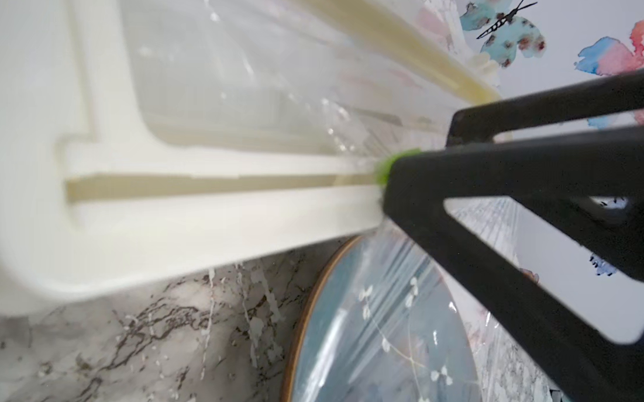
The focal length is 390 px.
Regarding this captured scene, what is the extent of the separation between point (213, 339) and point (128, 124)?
0.113m

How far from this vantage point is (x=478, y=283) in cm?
9.7

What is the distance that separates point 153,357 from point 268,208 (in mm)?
84

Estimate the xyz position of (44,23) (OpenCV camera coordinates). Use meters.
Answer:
(-0.032, -0.019, 0.043)

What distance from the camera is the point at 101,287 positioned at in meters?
0.044

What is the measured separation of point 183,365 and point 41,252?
0.107 meters

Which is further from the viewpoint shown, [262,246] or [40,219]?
[262,246]

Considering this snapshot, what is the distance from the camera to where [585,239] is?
133 mm

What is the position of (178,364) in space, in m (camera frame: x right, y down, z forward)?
(-0.051, 0.054, 0.129)

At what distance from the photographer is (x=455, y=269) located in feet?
0.334

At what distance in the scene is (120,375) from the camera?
112 mm

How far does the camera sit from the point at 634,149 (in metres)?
0.077

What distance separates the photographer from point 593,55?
660mm

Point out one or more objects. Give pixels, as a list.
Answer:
- green slider (388, 163)

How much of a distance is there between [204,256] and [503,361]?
1.666ft

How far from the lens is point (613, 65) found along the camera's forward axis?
2.131 feet

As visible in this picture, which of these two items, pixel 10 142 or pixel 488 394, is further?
pixel 488 394
